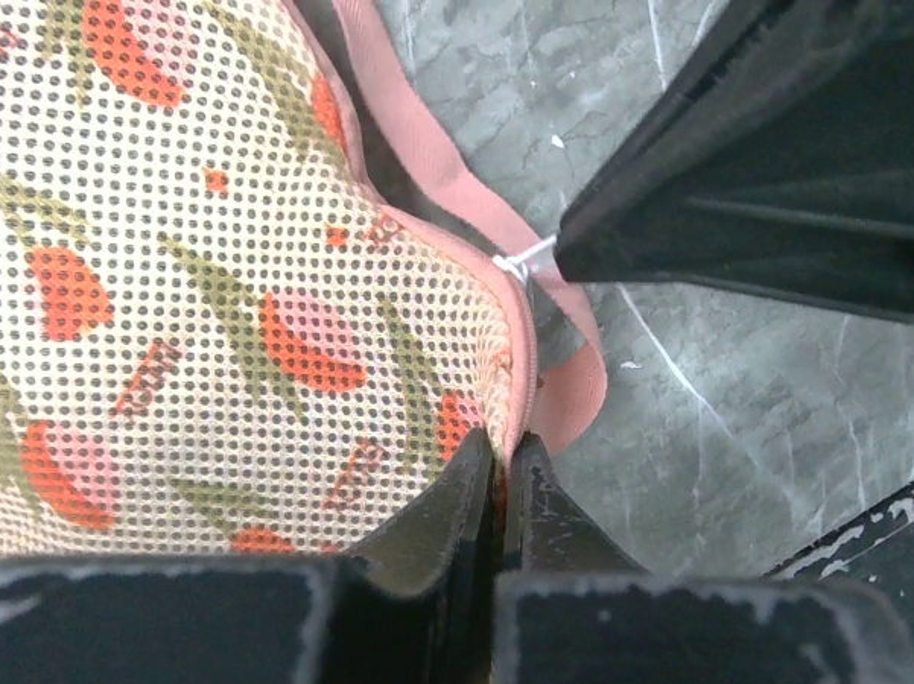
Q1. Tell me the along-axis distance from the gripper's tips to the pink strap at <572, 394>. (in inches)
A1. about 1.6 in

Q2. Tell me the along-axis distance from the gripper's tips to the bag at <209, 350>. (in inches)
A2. about 0.7 in

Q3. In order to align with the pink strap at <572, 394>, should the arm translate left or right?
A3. right

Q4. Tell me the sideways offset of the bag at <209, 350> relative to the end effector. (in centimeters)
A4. 7.0 cm to the left

